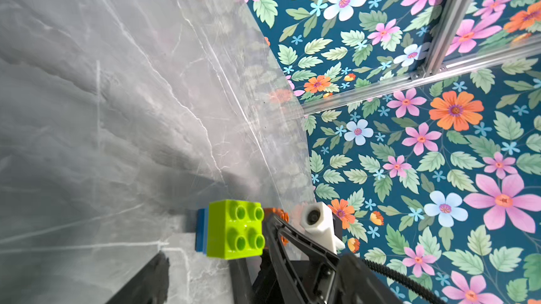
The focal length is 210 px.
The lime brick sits 2.7 centimetres from the gripper's fingertips.
